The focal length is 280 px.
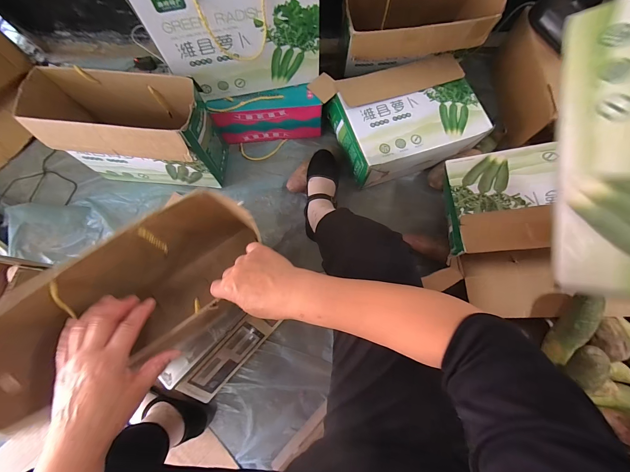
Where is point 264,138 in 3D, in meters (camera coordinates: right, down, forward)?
(-0.156, -0.300, 0.870)

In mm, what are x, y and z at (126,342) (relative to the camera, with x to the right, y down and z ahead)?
(-202, 114, 303)

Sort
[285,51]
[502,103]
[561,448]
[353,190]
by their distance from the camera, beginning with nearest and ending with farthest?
1. [561,448]
2. [285,51]
3. [353,190]
4. [502,103]

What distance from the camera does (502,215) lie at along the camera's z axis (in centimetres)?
59.1

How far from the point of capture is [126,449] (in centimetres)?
47.6

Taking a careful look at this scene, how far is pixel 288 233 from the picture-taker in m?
0.804

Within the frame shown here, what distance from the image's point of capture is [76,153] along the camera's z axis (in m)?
0.714

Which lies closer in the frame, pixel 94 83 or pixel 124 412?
pixel 124 412

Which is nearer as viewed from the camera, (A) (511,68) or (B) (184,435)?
(B) (184,435)

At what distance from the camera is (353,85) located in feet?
2.485

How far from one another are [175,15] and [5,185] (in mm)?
753

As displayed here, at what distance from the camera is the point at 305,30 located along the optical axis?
632mm

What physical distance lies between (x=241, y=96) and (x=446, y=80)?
1.834 ft

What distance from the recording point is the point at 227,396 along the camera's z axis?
2.259 ft

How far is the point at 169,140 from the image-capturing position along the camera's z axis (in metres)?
0.597

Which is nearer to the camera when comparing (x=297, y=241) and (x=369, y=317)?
(x=369, y=317)

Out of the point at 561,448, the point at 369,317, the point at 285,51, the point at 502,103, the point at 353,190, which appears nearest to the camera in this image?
the point at 561,448

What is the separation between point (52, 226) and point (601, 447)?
1.098m

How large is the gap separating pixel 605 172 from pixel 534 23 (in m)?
0.738

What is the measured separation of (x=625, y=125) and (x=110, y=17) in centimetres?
124.1

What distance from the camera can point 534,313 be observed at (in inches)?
23.99

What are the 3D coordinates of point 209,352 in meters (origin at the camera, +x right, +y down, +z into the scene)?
(-0.240, 0.266, 0.641)

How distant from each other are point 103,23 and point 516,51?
1255 mm
